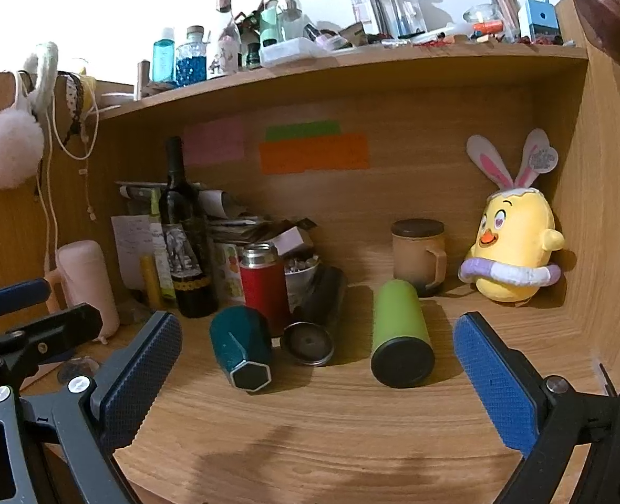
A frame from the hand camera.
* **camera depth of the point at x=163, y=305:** 0.561m.
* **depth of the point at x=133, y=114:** 0.434m.
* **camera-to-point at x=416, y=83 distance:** 0.431m.
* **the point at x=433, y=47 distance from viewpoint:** 0.287m.
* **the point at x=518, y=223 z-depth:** 0.390m.
